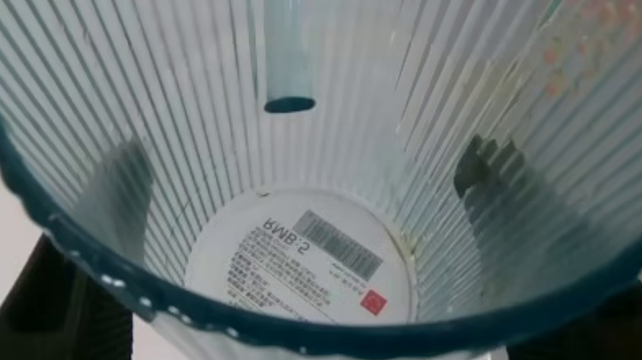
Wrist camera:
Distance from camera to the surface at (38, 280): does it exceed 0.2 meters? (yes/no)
no
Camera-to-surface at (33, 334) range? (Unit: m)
0.071 meters.
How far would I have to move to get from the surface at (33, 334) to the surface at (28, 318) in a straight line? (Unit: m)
Estimated: 0.005 meters.
